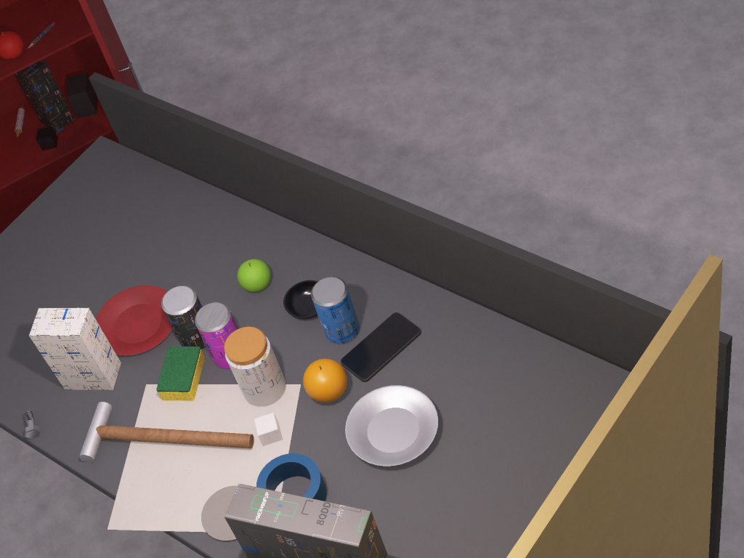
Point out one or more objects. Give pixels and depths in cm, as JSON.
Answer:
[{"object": "sponge", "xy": [180, 373], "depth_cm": 230.9}, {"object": "jar", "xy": [254, 366], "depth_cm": 217.9}]

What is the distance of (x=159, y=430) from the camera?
225.2 centimetres

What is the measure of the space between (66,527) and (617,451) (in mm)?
1735

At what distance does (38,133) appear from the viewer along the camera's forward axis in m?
3.436

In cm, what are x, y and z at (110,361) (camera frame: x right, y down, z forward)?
(-48.0, 15.1, 234.7)

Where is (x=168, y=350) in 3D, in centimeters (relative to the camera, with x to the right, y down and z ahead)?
(-37.2, 13.1, 234.7)

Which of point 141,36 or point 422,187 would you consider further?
point 141,36

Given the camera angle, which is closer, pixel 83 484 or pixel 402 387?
pixel 402 387

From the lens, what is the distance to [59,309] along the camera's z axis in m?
2.271

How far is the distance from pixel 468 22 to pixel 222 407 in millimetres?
2017

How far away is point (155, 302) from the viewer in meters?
2.463

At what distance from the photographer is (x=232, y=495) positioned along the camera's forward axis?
2167mm

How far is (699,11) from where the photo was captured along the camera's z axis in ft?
12.405

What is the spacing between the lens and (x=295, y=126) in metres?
3.791

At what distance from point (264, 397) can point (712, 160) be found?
1.685 meters

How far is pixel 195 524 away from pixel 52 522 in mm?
1065

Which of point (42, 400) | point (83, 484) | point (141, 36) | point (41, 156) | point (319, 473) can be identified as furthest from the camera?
point (141, 36)

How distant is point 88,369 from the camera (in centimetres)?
231.2
